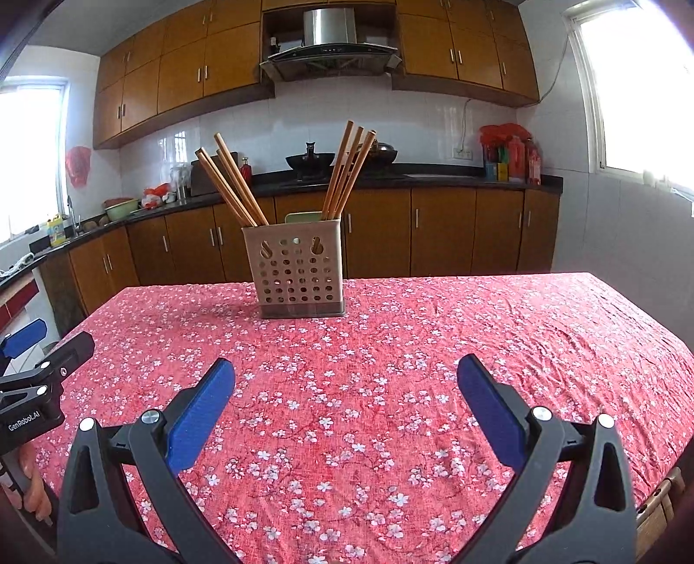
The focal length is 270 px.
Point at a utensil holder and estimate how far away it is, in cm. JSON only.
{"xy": [295, 261], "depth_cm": 36.0}
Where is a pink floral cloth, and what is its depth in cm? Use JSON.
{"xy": [348, 447], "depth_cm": 19.6}
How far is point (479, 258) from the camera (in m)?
1.586
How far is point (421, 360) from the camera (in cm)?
29.3
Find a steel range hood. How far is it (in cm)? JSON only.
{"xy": [331, 51], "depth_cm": 116.6}
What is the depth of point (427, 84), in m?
1.461
